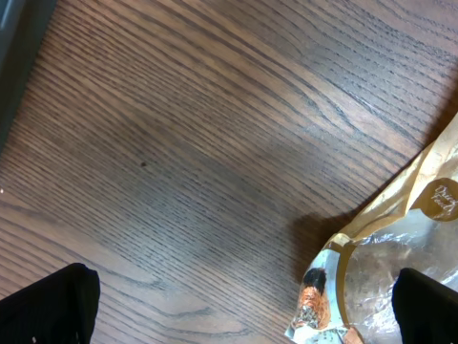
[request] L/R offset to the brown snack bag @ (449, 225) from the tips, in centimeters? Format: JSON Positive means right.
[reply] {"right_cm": 10.8}
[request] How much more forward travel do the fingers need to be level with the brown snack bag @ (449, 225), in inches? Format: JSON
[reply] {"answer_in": 2.4}
